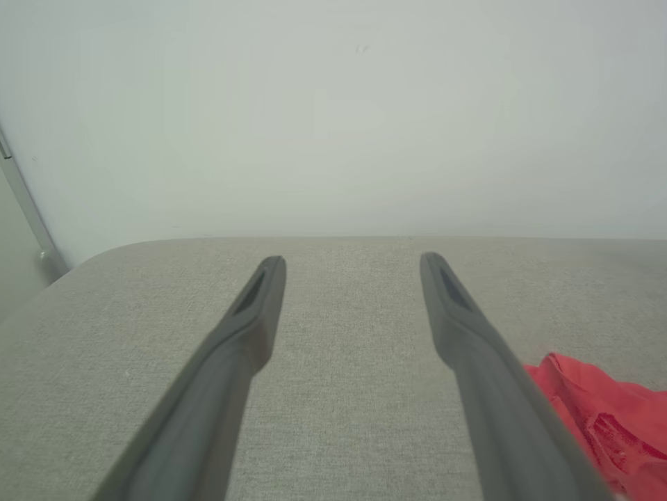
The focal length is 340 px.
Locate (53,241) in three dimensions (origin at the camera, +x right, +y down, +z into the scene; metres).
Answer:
(-0.610, -0.021, 0.789)

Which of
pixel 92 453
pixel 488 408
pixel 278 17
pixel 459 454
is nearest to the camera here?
pixel 488 408

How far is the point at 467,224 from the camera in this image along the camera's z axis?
0.68 meters

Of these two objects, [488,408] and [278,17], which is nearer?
[488,408]

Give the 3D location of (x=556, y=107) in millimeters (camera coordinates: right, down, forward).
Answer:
(392, -253, 551)

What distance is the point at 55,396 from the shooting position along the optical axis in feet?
0.95

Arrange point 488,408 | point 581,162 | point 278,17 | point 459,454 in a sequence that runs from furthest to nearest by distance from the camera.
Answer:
point 581,162
point 278,17
point 459,454
point 488,408

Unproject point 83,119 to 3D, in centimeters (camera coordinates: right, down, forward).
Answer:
(-45.1, -23.7, 64.0)

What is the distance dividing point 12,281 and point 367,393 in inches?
31.95

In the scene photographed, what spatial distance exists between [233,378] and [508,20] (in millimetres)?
649

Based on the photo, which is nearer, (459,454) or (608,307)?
(459,454)

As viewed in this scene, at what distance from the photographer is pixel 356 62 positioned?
548 mm

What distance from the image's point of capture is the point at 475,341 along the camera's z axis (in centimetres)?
7.0

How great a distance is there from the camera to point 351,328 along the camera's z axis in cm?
32.5

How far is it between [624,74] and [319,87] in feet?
1.74

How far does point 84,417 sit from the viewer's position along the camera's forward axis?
26.9 centimetres

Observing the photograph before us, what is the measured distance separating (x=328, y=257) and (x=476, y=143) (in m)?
0.36

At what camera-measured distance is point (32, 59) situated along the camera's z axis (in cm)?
59.3

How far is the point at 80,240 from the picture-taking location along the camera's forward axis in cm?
77.8

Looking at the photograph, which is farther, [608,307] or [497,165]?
[497,165]

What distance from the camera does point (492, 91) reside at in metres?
0.55

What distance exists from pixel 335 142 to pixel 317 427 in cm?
49.2

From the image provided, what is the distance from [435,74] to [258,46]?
295mm
